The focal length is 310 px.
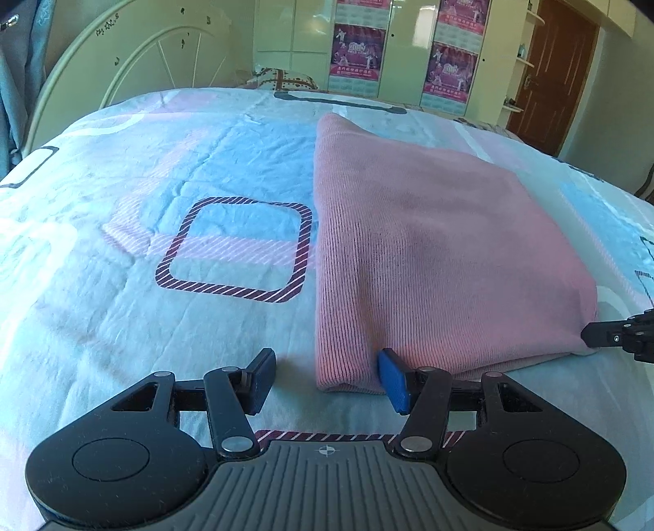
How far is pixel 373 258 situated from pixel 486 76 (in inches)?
105.26

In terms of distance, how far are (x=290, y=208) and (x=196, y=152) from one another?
0.506ft

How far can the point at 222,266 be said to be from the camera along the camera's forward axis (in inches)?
7.64

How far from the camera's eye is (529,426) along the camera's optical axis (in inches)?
2.31

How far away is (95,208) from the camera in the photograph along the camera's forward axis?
219 mm

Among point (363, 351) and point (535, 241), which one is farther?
point (535, 241)

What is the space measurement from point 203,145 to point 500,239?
12.74 inches

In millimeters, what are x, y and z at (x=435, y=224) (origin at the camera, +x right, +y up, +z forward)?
(77, 42, 205)

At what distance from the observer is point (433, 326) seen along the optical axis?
15.7 cm

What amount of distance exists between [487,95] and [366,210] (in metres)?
2.663

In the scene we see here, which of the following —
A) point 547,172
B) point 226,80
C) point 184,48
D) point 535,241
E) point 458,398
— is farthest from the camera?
point 226,80

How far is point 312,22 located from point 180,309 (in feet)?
7.994

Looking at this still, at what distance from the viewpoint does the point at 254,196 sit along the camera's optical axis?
0.250 metres

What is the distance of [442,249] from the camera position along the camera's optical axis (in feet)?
0.622

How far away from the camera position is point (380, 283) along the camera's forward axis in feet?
0.559

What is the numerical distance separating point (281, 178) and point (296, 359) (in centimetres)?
18.2

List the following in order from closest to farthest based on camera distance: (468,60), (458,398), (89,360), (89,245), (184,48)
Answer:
(458,398), (89,360), (89,245), (184,48), (468,60)

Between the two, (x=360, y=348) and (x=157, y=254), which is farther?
(x=157, y=254)

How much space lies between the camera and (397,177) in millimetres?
240

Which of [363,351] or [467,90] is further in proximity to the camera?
[467,90]

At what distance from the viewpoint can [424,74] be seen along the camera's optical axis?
1.892 meters

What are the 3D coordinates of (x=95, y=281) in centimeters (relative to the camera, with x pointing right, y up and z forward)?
(-16.4, 0.2, 17.0)

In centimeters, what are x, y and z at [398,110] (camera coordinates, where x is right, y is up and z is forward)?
(13.0, 32.0, 48.7)
